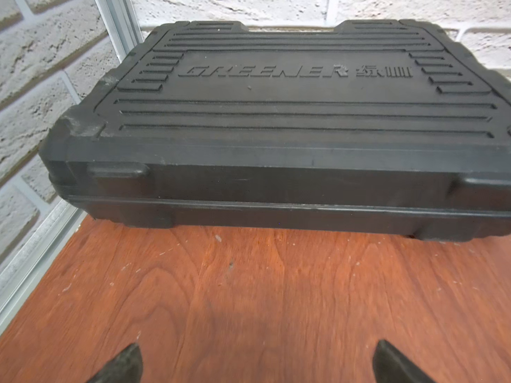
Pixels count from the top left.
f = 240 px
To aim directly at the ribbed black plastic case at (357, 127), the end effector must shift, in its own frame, up.
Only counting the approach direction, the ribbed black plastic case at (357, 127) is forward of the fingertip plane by 10 cm.
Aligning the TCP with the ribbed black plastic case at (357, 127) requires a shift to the right.
